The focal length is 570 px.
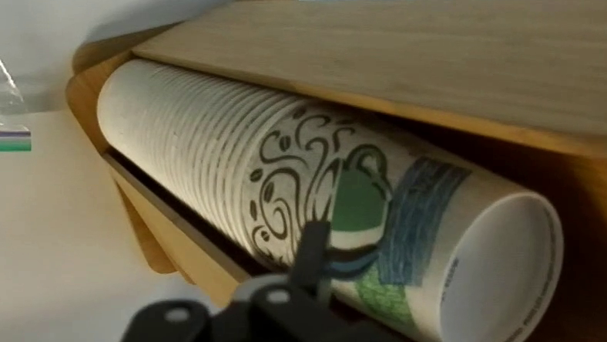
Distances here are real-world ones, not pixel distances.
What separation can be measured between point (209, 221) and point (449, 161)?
15.0 cm

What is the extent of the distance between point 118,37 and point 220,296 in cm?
26.3

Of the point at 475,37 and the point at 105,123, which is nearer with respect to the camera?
the point at 475,37

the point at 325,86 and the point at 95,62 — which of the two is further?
the point at 95,62

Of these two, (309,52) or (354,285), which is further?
(309,52)

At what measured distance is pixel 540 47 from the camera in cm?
18.2

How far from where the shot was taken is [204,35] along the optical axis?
0.41 meters

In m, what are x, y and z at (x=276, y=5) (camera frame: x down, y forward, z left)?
(-0.122, 0.423, 0.018)

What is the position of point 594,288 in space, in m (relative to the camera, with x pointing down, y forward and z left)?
(0.046, 0.209, -0.114)

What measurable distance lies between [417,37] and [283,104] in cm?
6.5

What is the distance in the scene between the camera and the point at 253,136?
0.25 meters

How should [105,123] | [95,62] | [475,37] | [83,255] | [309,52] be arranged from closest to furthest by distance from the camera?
[475,37]
[309,52]
[105,123]
[95,62]
[83,255]

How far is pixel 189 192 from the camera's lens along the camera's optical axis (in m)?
0.30

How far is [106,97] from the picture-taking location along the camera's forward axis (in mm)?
452

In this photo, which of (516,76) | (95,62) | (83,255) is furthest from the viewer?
(83,255)

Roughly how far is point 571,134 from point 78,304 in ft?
1.63

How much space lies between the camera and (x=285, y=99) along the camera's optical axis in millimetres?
257

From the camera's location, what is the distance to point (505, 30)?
0.679 ft

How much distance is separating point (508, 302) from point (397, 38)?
123mm

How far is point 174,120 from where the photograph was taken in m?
0.33

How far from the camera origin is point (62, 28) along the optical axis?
478mm

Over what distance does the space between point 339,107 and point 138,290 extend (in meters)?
0.38

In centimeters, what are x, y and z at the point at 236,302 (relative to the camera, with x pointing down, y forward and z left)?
(2.8, 12.2, 1.4)
